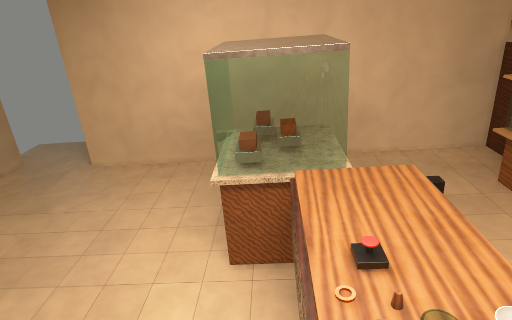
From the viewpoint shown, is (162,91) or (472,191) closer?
(472,191)

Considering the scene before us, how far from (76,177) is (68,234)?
4.653 ft

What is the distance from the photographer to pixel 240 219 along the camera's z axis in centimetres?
244.1

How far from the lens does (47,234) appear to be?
10.452ft

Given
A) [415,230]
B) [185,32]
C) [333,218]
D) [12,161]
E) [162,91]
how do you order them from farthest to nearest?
[12,161] → [162,91] → [185,32] → [333,218] → [415,230]

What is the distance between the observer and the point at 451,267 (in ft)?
3.979

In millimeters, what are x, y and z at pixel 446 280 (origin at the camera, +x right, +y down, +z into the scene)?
(641, 406, 1158)

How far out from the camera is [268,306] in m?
2.203

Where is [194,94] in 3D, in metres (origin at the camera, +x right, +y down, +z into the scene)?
(-0.756, -0.806, 4.230)

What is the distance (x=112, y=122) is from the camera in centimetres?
440.9

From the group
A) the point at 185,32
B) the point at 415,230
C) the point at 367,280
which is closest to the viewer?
the point at 367,280

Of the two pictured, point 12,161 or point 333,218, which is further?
point 12,161

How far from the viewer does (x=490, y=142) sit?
4246mm

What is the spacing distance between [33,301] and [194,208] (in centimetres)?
148.2

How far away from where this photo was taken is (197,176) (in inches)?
162.72

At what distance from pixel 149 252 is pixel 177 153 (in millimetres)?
1926

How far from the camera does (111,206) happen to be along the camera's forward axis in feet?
11.797

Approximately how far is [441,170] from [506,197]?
708 mm

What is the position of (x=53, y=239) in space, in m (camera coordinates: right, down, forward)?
(-1.826, 0.717, 3.101)

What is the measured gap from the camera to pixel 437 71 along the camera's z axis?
4.020 metres

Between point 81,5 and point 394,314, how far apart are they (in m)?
4.323

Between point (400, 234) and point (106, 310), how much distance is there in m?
1.928
